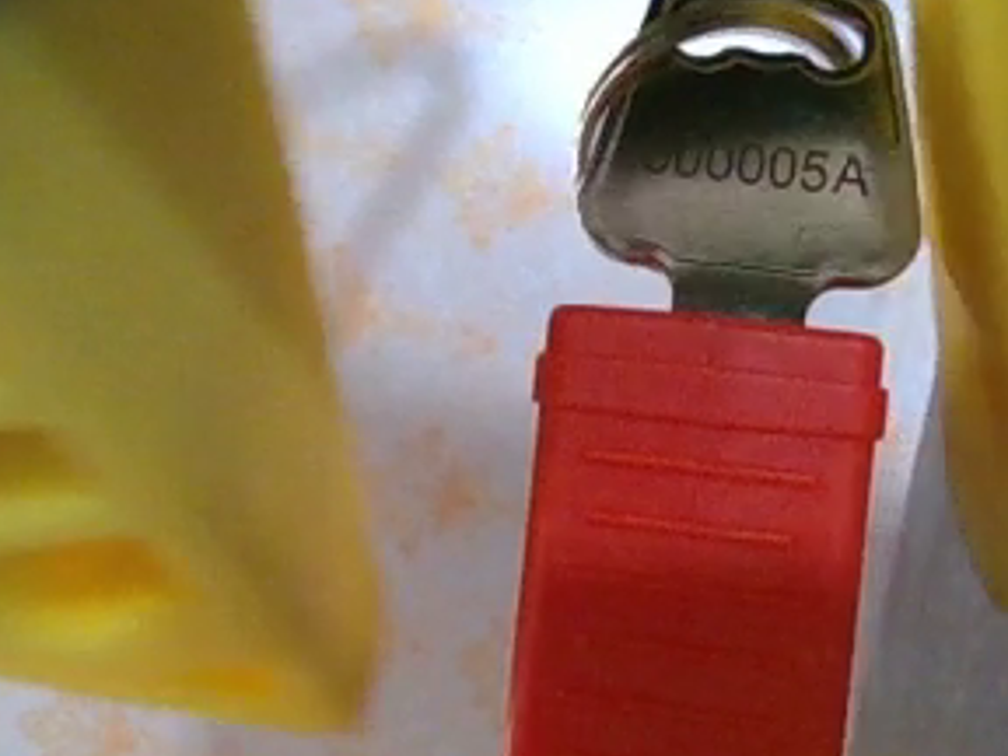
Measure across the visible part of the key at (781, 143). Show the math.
True size ≈ 2.2 cm
Edge pixels: (579, 143), (911, 143)
Size in pixels = 911 − 579 = 332 px
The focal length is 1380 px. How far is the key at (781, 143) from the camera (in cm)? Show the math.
Depth = focal length × true size / size in pixels = 1380 × 2.2 / 332 = 9.1 cm
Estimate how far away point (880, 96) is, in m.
0.09
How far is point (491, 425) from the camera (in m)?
0.64
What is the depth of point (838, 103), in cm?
8.9
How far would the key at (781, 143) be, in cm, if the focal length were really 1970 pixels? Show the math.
Depth = focal length × true size / size in pixels = 1970 × 2.2 / 332 = 13.1 cm
